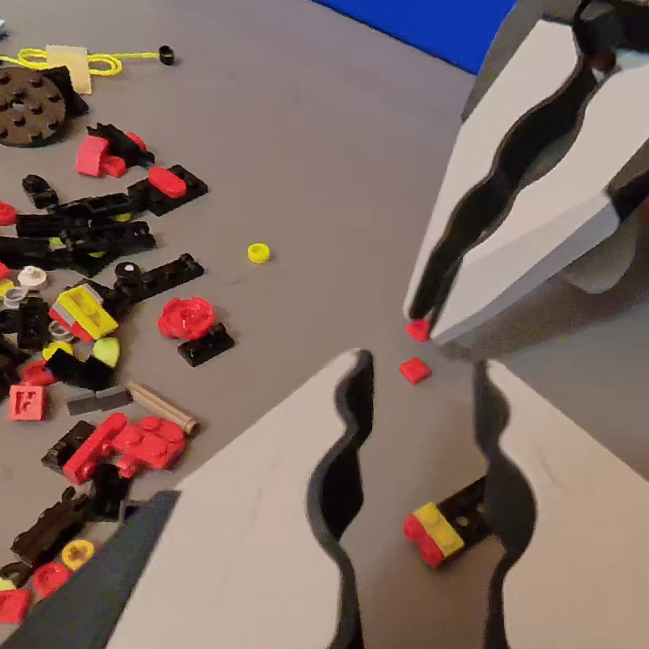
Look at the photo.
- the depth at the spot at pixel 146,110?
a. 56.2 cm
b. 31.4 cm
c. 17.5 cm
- b
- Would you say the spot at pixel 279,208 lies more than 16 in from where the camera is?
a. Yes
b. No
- b
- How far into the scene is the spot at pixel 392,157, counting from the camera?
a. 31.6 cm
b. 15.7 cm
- a
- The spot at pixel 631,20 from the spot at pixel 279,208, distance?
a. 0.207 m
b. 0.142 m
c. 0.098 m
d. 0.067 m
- b
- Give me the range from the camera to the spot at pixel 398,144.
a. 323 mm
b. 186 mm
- a
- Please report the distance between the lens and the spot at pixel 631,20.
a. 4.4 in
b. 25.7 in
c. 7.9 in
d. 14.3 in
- c
